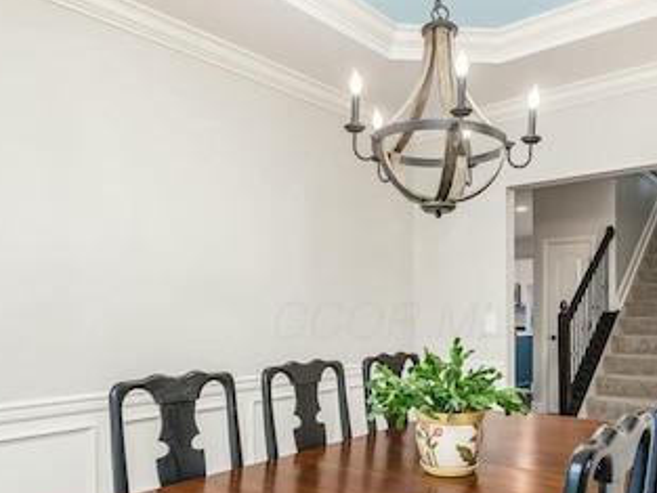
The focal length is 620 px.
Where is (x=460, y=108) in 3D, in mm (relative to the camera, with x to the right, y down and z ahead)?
(366, -365, 1687)

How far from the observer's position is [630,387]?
17.2ft

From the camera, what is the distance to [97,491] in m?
2.62

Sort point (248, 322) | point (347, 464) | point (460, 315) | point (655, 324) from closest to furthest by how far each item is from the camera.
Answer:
point (347, 464)
point (248, 322)
point (460, 315)
point (655, 324)

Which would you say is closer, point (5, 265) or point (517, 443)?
point (517, 443)

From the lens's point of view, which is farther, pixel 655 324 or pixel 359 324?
pixel 655 324

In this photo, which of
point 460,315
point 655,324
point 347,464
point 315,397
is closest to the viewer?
point 347,464

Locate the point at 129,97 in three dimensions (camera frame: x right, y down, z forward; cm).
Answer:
(-85, -63, 296)

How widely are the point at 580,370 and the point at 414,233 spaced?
2.54m

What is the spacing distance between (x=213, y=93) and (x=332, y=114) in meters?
0.83

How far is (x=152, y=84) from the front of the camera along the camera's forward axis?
9.99 feet

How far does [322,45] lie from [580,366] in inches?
161

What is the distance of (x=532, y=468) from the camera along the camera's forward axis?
70.5 inches

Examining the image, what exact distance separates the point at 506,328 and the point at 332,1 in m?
2.14

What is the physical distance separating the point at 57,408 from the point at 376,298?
6.60 feet

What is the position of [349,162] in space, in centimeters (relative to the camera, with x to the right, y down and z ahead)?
(16, -50, 394)

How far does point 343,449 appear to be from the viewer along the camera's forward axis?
2.17 metres

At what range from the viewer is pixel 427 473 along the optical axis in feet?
5.90

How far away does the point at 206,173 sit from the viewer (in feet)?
10.5

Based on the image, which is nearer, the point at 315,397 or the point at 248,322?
the point at 315,397

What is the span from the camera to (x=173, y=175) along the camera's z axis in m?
3.07

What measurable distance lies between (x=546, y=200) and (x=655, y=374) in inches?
101

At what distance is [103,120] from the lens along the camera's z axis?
2.86m
